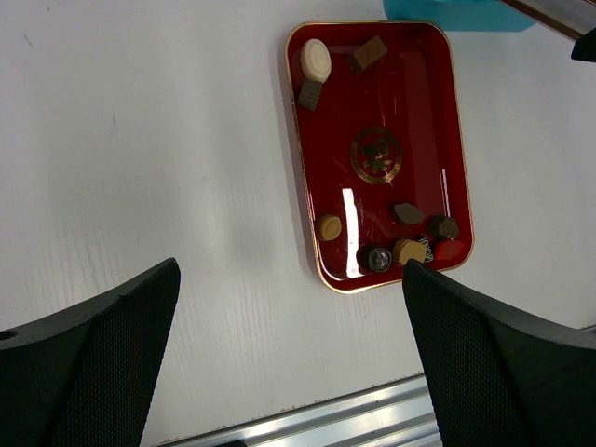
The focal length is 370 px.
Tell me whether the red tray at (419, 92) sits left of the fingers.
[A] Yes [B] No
B
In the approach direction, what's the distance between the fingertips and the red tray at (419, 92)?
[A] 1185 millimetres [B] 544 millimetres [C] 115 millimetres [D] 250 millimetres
D
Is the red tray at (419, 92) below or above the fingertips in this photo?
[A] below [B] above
B
